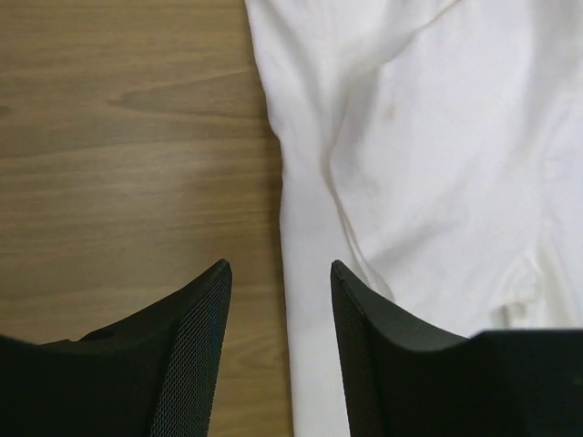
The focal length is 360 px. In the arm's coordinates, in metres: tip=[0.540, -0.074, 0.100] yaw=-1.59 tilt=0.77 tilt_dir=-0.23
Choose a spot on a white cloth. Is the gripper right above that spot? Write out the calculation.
White cloth: at (425, 117)
Going straight down, the gripper lands at: (260, 237)
Error right in the picture ~ 0.107 m
Error up in the picture ~ 0.075 m
Picture right, in the arm's axes = (cos(yaw), sin(yaw)) = (cos(-1.59), sin(-1.59)) = (-0.019, -1.000)
Picture up, in the arm's axes = (-sin(yaw), cos(yaw)) = (1.000, -0.019)
Move = error right * picture right + error up * picture up = 0.107 * (-0.019, -1.000) + 0.075 * (1.000, -0.019) = (0.073, -0.108) m
New position = tip + move = (0.540, -0.074) + (0.073, -0.108) = (0.613, -0.182) m
Length of the move = sqrt(0.073**2 + (-0.108)**2) = 0.130 m
Lined up (within 0.02 m)? 0.130 >= 0.02, so no
